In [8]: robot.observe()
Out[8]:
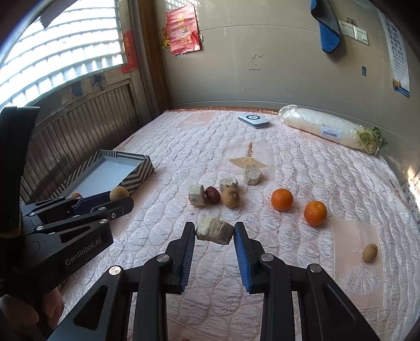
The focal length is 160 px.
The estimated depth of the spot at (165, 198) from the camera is 256 mm.
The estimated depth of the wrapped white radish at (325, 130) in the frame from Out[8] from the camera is 321 mm.
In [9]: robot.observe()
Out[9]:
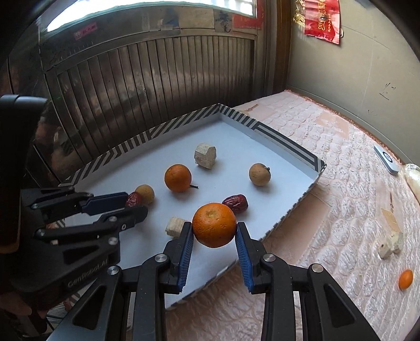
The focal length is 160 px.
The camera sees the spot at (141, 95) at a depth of 297 mm.
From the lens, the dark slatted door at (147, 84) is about 289 mm away.
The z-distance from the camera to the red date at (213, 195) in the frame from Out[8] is 234 mm.
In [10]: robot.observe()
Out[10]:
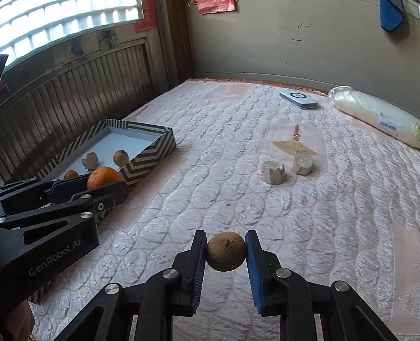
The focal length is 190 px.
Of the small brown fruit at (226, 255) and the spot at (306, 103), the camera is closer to the small brown fruit at (226, 255).
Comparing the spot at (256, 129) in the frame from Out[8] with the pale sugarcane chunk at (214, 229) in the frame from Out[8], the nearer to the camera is the pale sugarcane chunk at (214, 229) in the frame from Out[8].
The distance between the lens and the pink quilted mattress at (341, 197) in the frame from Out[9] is 179 mm.
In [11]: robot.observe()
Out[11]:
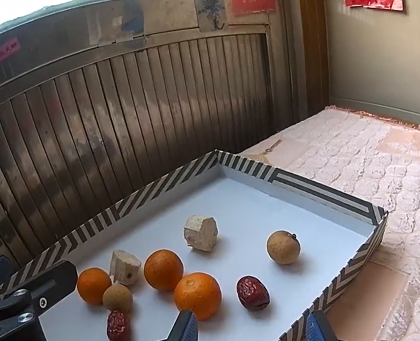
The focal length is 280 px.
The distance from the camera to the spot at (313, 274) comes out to 194 mm.
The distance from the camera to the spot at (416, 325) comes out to 131 mm.
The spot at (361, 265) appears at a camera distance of 182 mm.
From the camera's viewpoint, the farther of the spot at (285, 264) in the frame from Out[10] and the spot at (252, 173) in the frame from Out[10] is the spot at (252, 173) in the frame from Out[10].
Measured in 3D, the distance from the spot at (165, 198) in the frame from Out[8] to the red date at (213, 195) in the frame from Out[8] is 80 mm.
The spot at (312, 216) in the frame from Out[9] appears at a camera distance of 165 mm.
